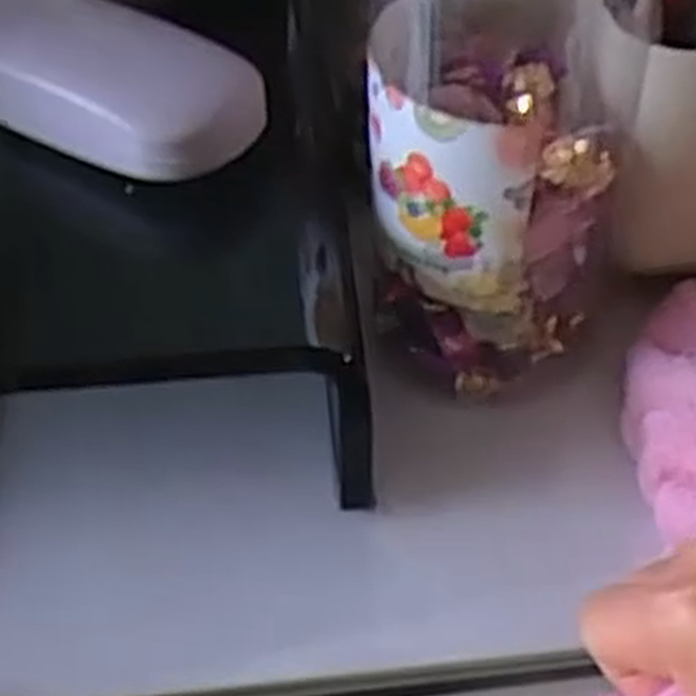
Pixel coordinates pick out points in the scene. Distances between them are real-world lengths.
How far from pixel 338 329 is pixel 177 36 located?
0.413 feet

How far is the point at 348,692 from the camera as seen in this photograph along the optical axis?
386 mm

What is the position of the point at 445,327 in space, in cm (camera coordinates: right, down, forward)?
(3.8, -0.8, 45.1)

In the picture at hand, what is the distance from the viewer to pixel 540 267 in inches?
16.96

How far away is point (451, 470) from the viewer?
0.447 metres

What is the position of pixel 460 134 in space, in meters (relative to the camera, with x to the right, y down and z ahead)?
(0.037, -0.070, 0.379)

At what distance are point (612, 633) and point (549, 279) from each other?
5.54 inches

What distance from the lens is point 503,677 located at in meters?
0.389

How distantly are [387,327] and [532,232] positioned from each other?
0.287ft

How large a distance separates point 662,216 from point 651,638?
0.194m

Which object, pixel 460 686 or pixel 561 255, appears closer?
pixel 460 686

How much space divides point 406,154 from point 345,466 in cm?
11.3

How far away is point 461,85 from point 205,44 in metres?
0.098

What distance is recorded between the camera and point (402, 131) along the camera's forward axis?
15.53 inches

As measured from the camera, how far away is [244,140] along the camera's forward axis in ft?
1.354

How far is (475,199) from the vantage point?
1.300 ft

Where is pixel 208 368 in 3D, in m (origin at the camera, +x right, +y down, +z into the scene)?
(-0.044, 0.006, 0.365)

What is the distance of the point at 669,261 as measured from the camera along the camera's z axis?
19.13 inches

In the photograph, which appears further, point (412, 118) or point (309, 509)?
point (309, 509)

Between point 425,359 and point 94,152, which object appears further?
point 425,359

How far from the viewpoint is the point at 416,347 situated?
0.464 metres
